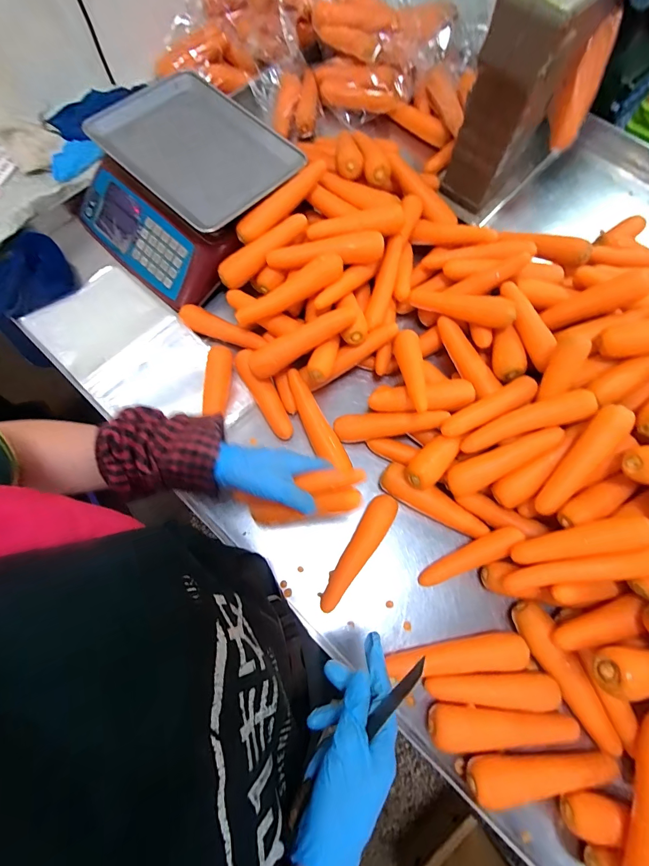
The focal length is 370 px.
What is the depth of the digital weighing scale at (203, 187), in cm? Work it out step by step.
Opposite edges: (84, 131), (238, 244)
Real size ≈ 35.2 cm
Size in pixels = √((238 - 84)² + (244 - 131)²) = 191 px
Depth = focal length × real size / size in pixels = 370 × 35.2 / 191 = 68.2 cm
